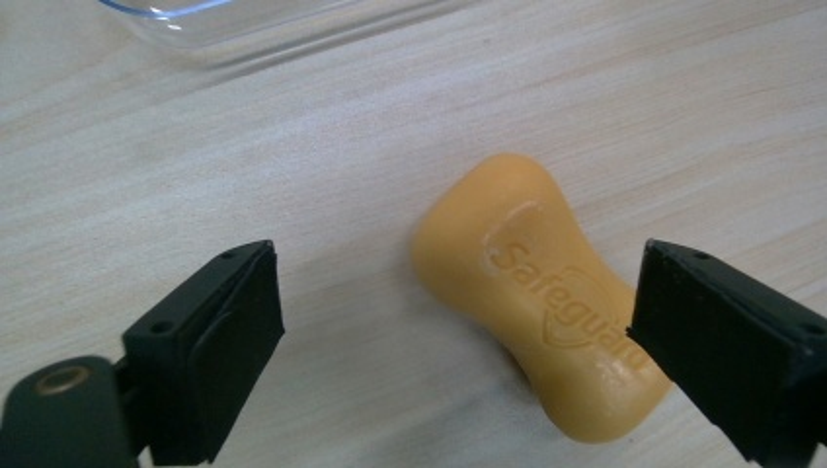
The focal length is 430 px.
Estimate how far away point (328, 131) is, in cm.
13.7
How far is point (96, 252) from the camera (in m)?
0.125
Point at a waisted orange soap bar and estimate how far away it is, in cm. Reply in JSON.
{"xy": [506, 260], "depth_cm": 12.2}
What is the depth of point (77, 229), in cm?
12.4
